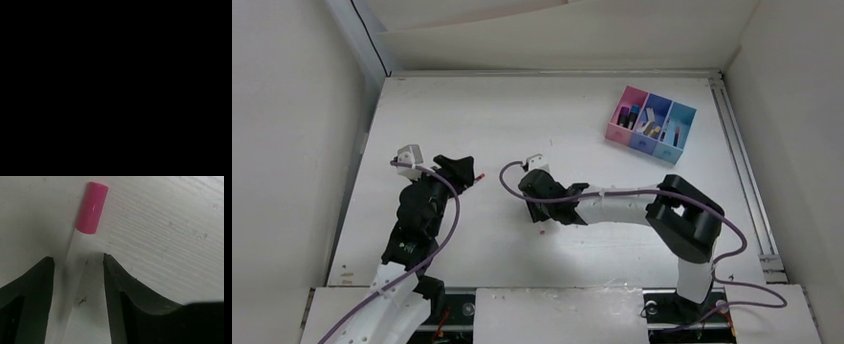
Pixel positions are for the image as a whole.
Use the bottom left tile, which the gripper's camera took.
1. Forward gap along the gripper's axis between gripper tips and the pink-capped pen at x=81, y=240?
0.010m
